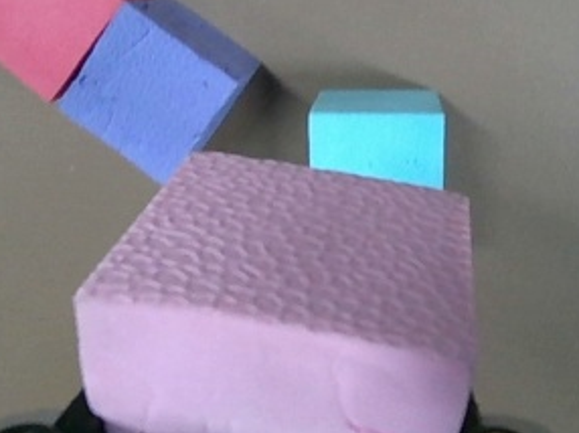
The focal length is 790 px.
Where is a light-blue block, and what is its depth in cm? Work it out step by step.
Location: (385, 134)
Edge pixels: (310, 138), (444, 138)
Apparent span = 444 - 310 = 134 px
Actual span: about 5.8 cm
Distance from the camera = focal length * actual span / apparent span = 790 * 5.8 / 134 = 34.2 cm
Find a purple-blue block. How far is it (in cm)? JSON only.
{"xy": [160, 77], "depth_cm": 34.4}
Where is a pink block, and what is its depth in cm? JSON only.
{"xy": [39, 3], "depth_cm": 34.3}
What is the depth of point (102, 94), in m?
0.35
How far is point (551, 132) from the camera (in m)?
0.40
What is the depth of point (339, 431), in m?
0.11
